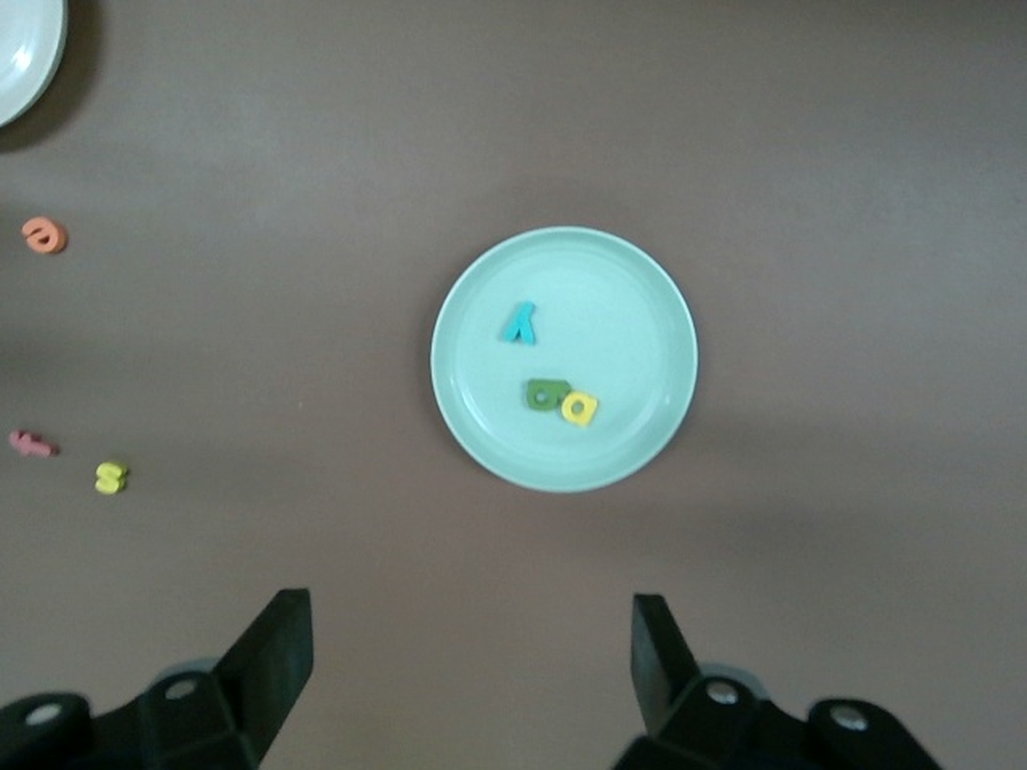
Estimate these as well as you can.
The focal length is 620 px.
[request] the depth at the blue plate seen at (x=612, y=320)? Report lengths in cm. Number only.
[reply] 47.4
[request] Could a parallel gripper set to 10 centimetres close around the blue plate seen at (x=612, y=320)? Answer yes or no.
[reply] no
